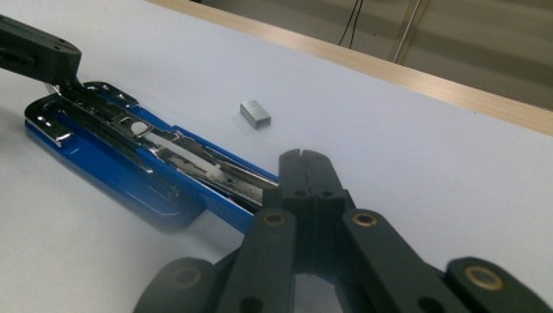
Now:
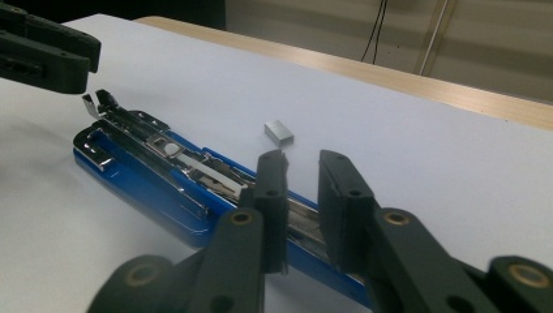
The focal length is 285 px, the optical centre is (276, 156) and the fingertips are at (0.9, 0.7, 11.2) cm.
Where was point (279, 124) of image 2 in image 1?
[256, 105]
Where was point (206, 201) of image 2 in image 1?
[178, 183]
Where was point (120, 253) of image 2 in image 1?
[80, 237]
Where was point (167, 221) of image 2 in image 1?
[133, 203]
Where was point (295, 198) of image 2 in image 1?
[263, 175]
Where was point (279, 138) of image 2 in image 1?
[256, 119]
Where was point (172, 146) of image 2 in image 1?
[140, 125]
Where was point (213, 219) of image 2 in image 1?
[185, 202]
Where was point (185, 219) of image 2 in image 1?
[153, 201]
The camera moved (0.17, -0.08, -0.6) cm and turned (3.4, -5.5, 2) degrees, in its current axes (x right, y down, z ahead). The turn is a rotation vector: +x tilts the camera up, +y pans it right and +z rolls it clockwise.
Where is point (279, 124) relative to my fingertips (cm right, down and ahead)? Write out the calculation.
In image 1: (256, 105)
Lens distortion: small
With the camera's turn undone = (256, 105) rotated by (-3.4, 5.5, -2) degrees = (282, 123)
Parallax in x = 282 - 279 = 3 px, too small to triangulate
Depth ≈ 22.0 cm
Right of the camera = (x - centre x) * depth / focal length = (279 - 276) * 22.0 / 285 = 0.2 cm
Down from the camera = (y - centre y) * depth / focal length = (124 - 156) * 22.0 / 285 = -2.5 cm
Offset = (right, down, depth) - fingertips = (0.2, -2.5, 22.0) - (0.9, 0.7, 11.2) = (-0.7, -3.2, 10.8) cm
Between the fingers? no
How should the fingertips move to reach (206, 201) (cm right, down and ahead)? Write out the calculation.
In image 1: (178, 183)
Lens distortion: small
With the camera's turn undone = (178, 183) rotated by (-3.4, 5.5, -2) degrees = (208, 202)
Parallax in x = 208 - 206 = 2 px, too small to triangulate
Depth ≈ 13.7 cm
Right of the camera = (x - centre x) * depth / focal length = (206 - 276) * 13.7 / 285 = -3.4 cm
Down from the camera = (y - centre y) * depth / focal length = (201 - 156) * 13.7 / 285 = 2.2 cm
Offset = (right, down, depth) - fingertips = (-3.4, 2.2, 13.7) - (0.9, 0.7, 11.2) = (-4.3, 1.5, 2.5) cm
Between the fingers? no
